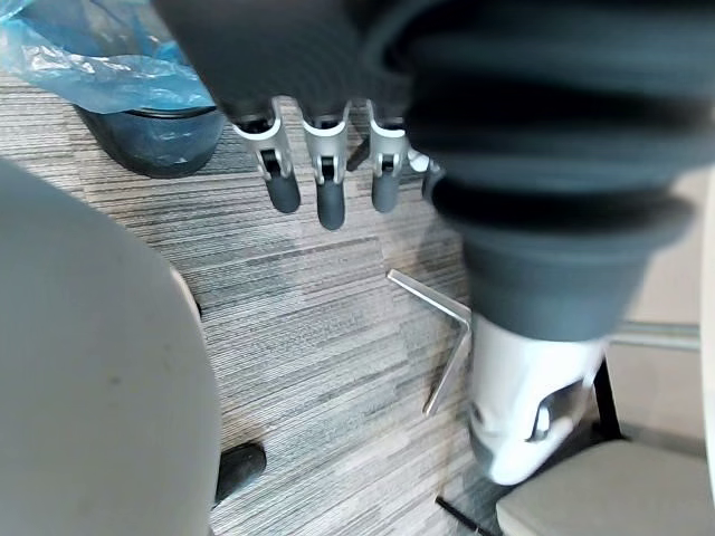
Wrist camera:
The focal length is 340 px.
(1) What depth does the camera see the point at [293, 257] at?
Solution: 23.9 inches
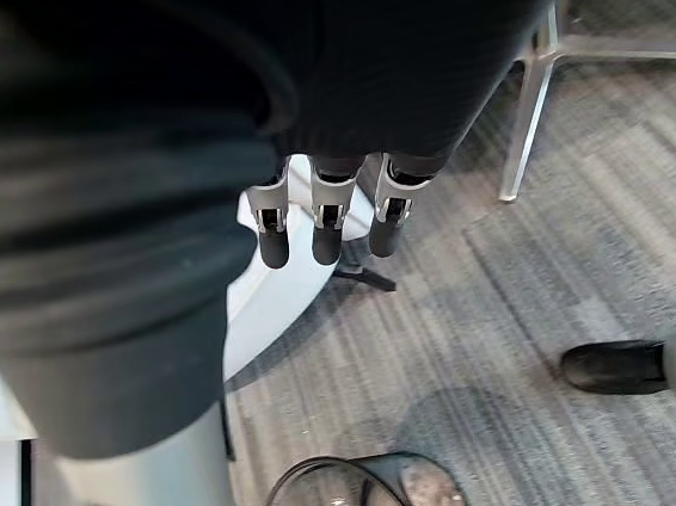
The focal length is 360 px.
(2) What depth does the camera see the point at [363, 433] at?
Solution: 24.5 inches
